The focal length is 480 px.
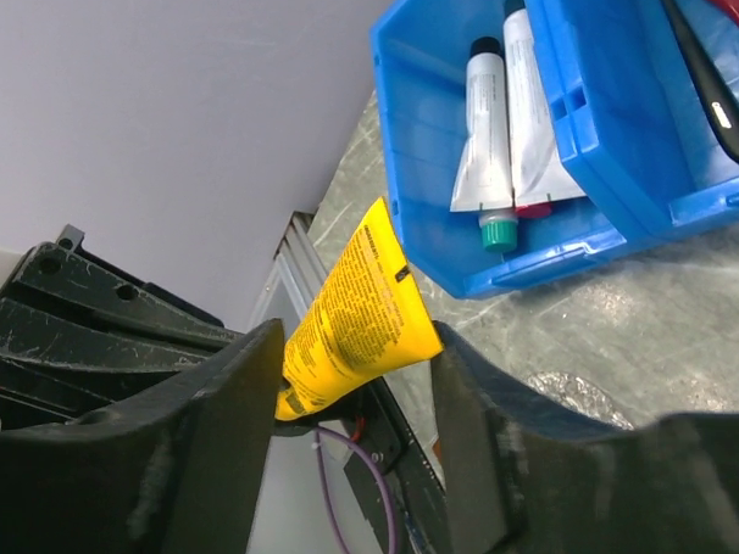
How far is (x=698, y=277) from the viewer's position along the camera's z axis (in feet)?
0.961

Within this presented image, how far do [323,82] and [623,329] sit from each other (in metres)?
0.462

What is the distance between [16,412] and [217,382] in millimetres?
168

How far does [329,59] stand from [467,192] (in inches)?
12.44

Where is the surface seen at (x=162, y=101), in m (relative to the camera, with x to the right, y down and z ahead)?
(-0.237, -0.202, 0.546)

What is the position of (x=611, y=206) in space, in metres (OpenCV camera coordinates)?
(0.132, -0.039, 0.259)

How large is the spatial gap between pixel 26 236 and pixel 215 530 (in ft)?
2.086

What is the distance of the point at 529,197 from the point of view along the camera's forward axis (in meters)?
0.345

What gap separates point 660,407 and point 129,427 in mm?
330

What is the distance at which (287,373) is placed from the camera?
0.189 metres

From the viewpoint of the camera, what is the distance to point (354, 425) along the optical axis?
1.813 feet

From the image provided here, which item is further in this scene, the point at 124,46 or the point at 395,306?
the point at 124,46

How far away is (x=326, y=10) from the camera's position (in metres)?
0.550

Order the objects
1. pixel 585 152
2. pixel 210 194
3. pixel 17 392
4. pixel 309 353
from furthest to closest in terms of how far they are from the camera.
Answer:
pixel 210 194, pixel 585 152, pixel 17 392, pixel 309 353

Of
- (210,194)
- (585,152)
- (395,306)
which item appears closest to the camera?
(395,306)

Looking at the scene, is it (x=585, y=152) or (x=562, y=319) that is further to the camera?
(x=562, y=319)

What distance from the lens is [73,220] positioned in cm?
59.2

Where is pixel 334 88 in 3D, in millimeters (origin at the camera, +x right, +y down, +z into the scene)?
(-45, -245, 617)

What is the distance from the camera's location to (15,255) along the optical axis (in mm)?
216

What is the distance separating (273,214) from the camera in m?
0.712

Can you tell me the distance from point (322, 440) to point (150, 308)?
0.454m

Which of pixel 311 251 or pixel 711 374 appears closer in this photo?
pixel 711 374

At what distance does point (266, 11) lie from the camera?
528mm
